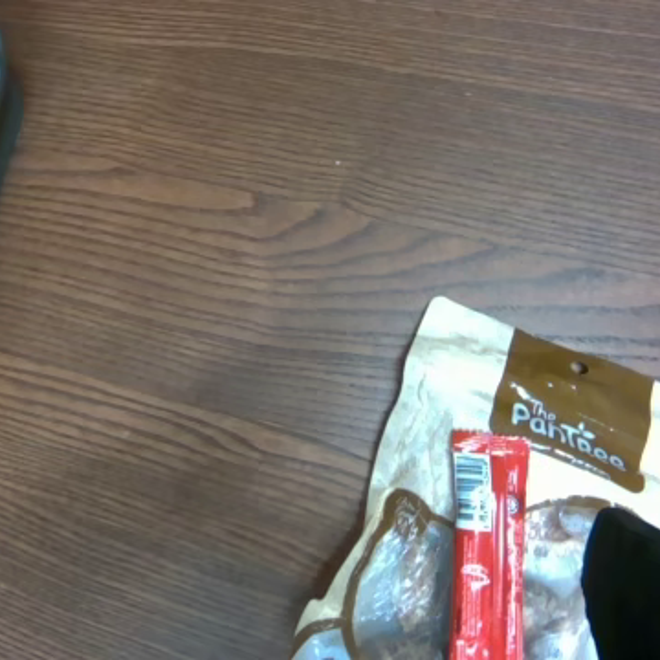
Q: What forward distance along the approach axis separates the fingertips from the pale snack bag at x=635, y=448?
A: Around 0.149 meters
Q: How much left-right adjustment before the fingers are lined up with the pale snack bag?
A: Right by 0.171 meters
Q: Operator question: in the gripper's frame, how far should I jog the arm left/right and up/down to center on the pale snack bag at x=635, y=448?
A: Right by 0.171 meters, down by 0.095 meters
